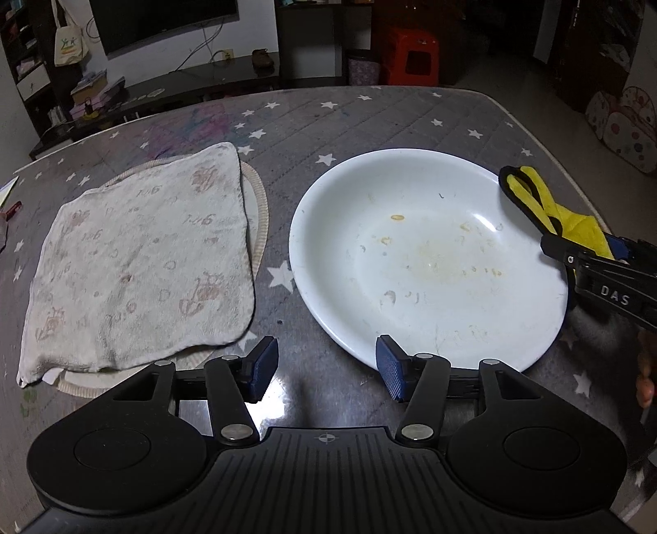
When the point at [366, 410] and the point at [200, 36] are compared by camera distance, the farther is the point at [200, 36].
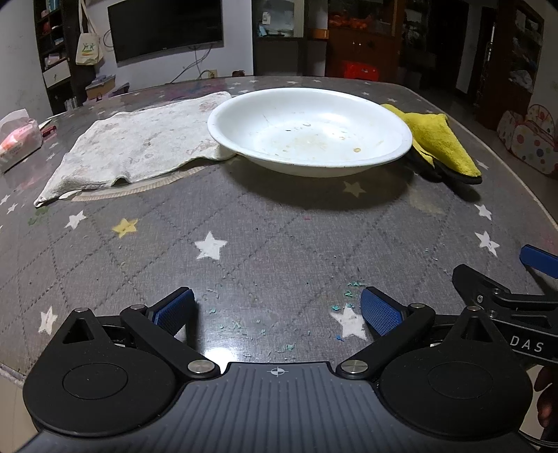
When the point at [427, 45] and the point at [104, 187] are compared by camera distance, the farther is the point at [427, 45].
